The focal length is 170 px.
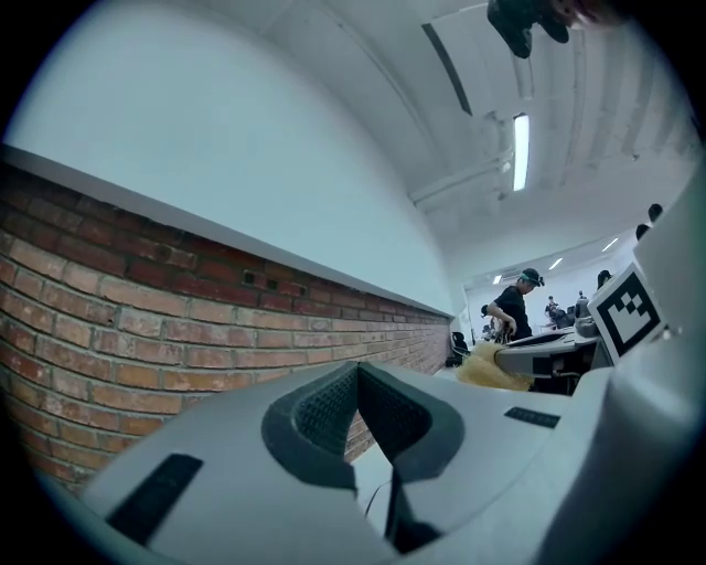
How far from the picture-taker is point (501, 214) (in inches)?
102.59

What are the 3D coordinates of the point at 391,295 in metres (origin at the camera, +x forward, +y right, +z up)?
(0.921, 0.201, -0.083)

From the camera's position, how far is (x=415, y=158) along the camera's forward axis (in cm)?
170.1

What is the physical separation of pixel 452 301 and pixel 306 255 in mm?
3217

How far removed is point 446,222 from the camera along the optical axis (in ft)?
9.46

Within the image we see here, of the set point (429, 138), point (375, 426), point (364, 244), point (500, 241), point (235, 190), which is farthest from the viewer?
point (500, 241)

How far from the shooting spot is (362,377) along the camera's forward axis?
9.6 cm

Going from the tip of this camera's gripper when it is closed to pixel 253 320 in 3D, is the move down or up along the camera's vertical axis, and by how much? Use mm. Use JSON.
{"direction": "down", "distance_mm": 62}

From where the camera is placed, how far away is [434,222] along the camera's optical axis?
2894 mm

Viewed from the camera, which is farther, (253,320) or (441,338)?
(441,338)

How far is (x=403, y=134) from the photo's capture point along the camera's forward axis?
4.631ft

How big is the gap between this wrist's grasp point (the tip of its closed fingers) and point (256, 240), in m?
0.38

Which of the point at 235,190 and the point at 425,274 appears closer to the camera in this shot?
the point at 235,190

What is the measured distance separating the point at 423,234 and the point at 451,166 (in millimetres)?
1128

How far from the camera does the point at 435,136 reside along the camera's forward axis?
1488mm

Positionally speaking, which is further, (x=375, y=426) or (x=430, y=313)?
(x=430, y=313)

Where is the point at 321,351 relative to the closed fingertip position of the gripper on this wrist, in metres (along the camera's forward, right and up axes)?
(0.477, -0.133, -0.212)

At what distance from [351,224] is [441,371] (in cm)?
188.9

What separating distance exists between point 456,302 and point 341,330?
3.02 meters

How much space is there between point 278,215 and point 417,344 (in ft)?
4.65

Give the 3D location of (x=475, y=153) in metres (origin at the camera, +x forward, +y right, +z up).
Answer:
(1.612, 1.611, 1.692)

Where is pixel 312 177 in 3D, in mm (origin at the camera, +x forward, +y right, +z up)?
(563, -161, 392)

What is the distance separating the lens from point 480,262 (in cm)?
281.2

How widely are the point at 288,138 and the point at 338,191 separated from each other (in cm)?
29.7

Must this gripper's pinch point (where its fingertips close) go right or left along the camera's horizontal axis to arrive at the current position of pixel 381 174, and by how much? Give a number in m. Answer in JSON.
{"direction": "right", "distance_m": 0.208}

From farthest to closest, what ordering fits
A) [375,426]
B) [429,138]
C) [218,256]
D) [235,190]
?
[429,138], [218,256], [235,190], [375,426]

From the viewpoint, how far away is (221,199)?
295mm
